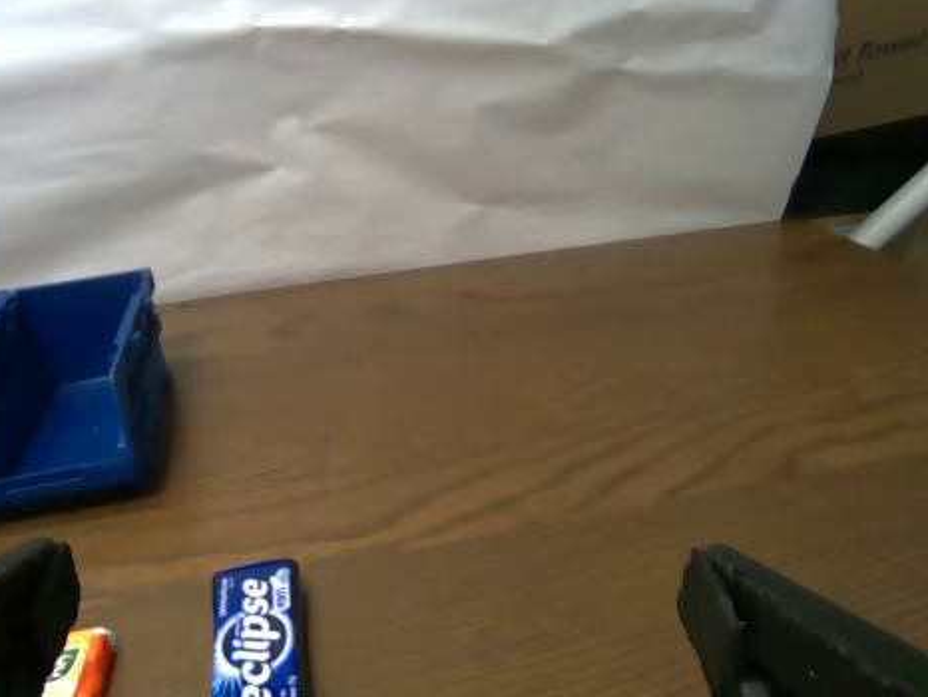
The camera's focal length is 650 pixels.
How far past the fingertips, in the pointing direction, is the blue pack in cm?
9.7
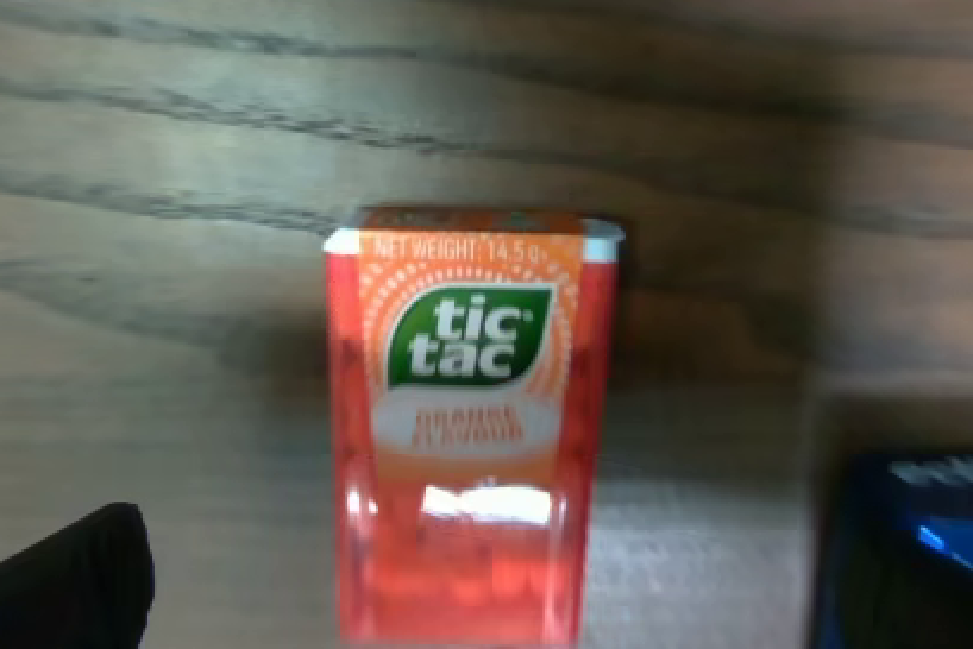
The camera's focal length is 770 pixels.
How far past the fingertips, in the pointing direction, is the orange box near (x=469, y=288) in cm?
2.3
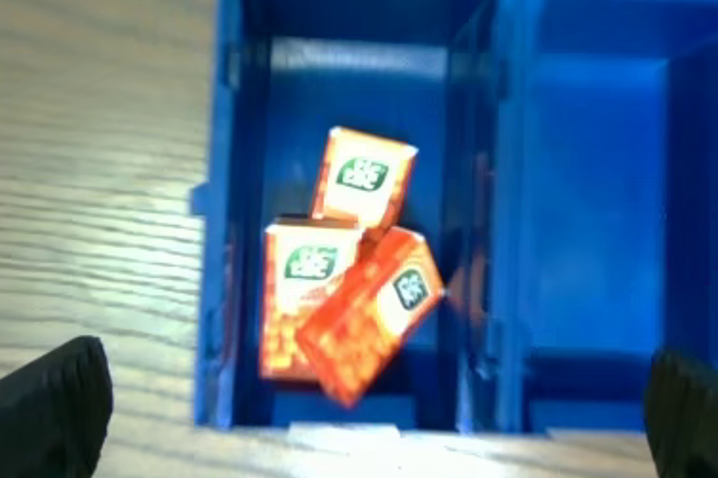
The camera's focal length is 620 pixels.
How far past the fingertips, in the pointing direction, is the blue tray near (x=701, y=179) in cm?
16.5
